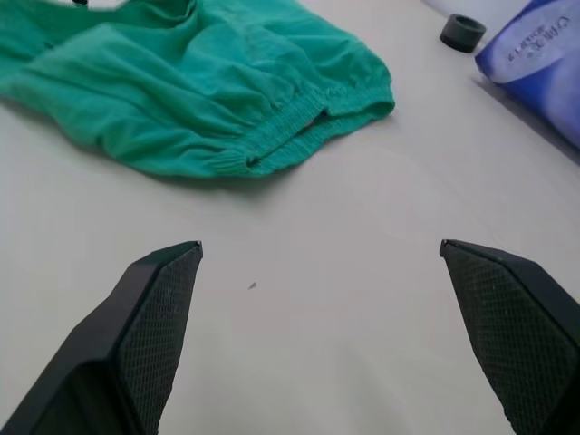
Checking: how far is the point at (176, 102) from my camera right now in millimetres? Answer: About 263 millimetres
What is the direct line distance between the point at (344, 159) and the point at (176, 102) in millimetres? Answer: About 143 millimetres
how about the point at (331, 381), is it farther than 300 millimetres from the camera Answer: No
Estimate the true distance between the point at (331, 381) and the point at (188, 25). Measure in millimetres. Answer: About 340 millimetres
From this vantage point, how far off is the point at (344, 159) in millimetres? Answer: About 307 millimetres
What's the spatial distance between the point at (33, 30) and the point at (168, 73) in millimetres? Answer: About 136 millimetres
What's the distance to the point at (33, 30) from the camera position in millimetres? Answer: About 301 millimetres
